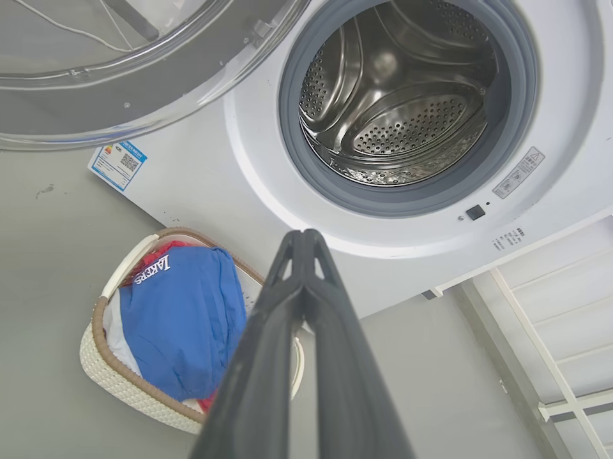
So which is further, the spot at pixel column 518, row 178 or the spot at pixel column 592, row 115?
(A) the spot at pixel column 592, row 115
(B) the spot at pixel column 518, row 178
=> (B) the spot at pixel column 518, row 178
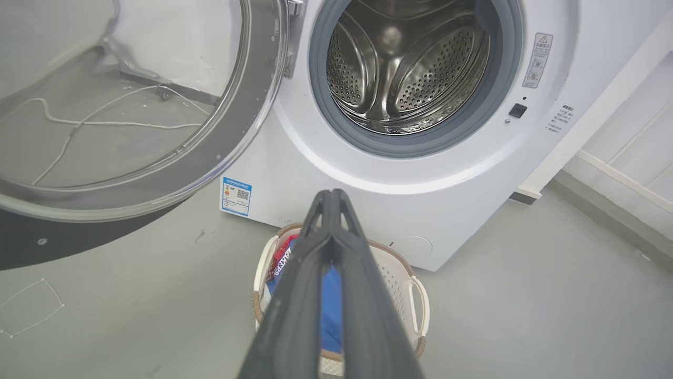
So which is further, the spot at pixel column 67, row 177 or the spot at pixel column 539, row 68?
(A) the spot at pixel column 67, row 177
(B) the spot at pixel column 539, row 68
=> (B) the spot at pixel column 539, row 68
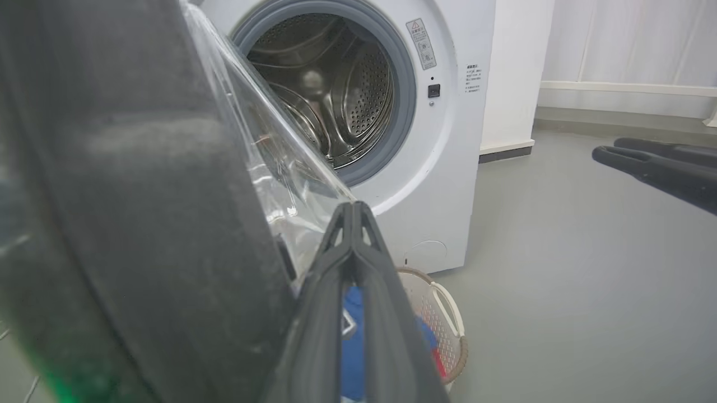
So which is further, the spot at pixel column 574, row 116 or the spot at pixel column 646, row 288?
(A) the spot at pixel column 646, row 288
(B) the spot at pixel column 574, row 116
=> (B) the spot at pixel column 574, row 116
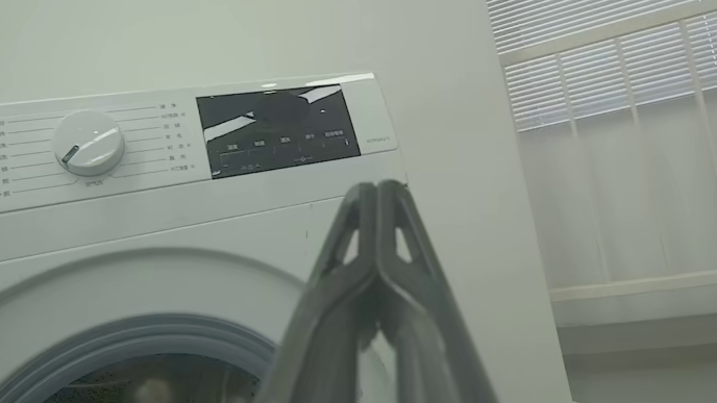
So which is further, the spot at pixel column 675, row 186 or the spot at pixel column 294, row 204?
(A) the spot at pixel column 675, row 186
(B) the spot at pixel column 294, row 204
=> (A) the spot at pixel column 675, row 186
